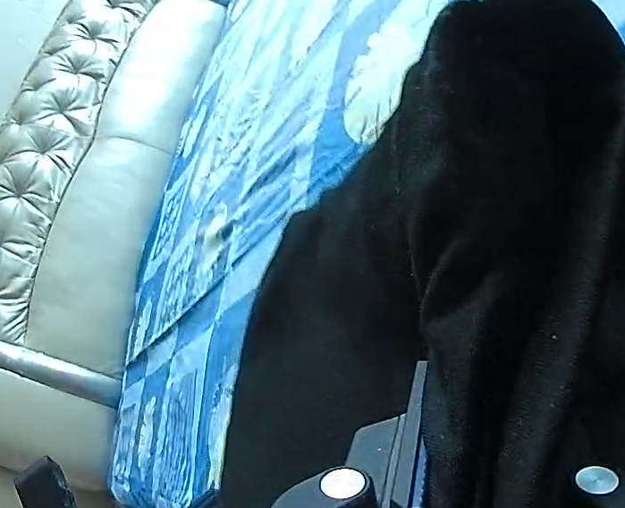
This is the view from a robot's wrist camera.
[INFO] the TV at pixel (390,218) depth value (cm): No TV in this image
[INFO] padded cream headboard visible: Yes
[INFO] pants (x, y): (517,212)
